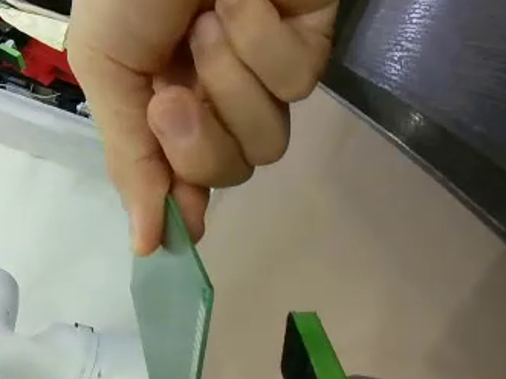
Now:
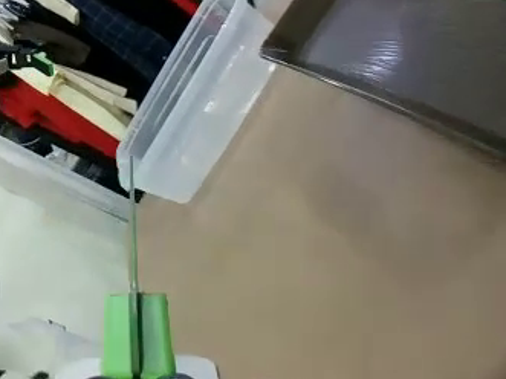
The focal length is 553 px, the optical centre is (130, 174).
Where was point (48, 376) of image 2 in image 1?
out of view
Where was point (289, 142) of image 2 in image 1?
[326, 135]
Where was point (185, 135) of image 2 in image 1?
hidden
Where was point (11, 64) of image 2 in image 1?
out of view
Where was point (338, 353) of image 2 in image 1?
out of view
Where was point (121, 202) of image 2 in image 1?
hidden
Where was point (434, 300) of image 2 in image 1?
out of view
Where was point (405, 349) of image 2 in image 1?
out of view
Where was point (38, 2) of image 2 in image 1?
out of view
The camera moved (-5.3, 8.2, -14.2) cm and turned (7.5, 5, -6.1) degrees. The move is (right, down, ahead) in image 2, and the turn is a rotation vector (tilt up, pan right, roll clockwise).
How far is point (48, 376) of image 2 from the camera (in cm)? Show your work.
Same point in image 1: out of view, so can't triangulate
Estimated depth ≈ 96.7 cm
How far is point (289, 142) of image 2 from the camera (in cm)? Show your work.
Same point in image 1: (326, 135)
Lens distortion: too large to triangulate
Estimated depth ≈ 62.6 cm
